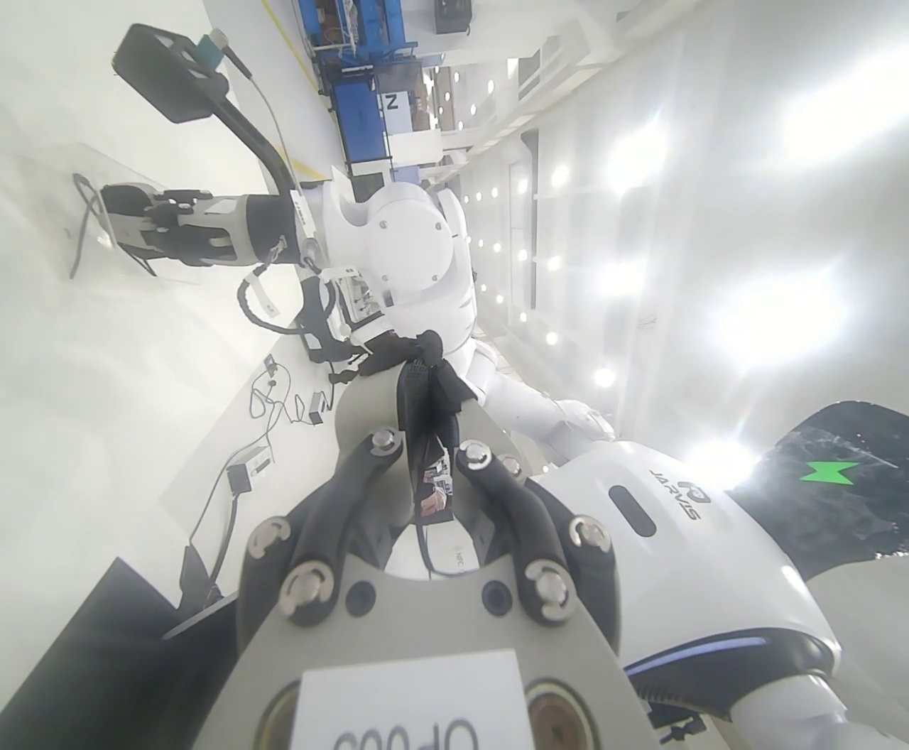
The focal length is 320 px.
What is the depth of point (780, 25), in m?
2.684
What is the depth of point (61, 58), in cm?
27.0
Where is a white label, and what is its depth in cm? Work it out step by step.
Position in the image: (465, 702)
Edges: (299, 699), (524, 699)
Span in pixels = 524 - 299 = 225 px
Real span ≈ 3.4 cm
Depth = focal length · real span / span in pixels = 320 · 3.4 / 225 = 4.8 cm
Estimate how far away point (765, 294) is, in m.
3.109
